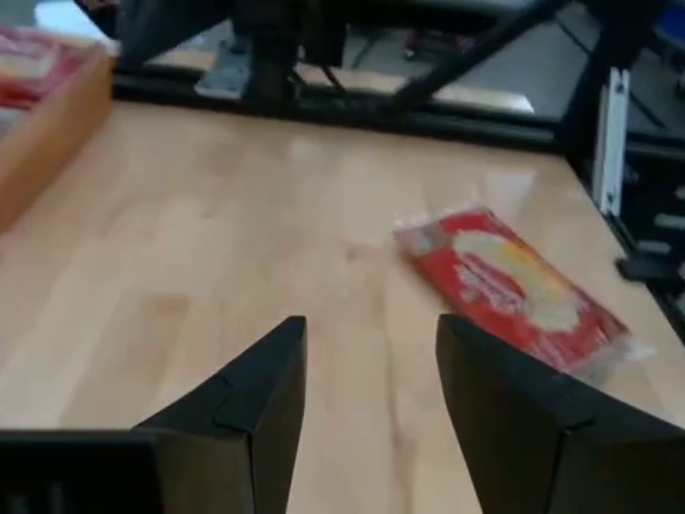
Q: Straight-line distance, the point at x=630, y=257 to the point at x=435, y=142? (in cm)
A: 23.8
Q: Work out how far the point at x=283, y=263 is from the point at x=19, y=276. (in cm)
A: 18.9
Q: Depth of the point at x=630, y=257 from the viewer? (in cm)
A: 42.1
